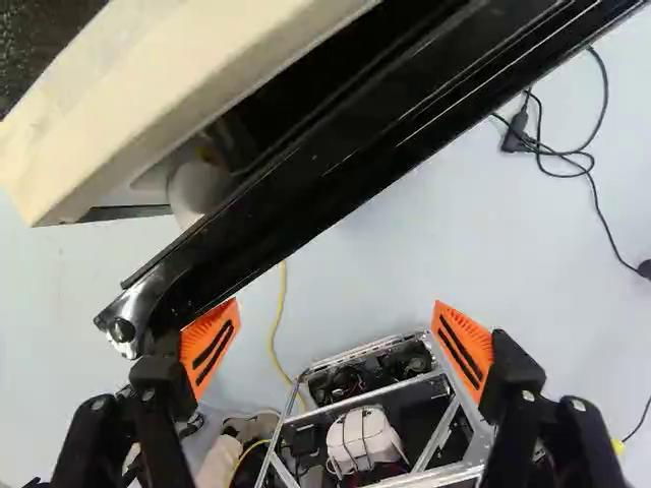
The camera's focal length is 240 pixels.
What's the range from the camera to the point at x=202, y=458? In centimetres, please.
117.1 centimetres
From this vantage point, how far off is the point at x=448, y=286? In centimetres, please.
92.3 centimetres
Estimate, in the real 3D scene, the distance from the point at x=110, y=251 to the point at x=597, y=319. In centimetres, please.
196.1 centimetres
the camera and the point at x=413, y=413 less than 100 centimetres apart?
Yes
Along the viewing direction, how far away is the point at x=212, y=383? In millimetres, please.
1124 millimetres
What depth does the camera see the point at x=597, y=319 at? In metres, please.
0.899 metres
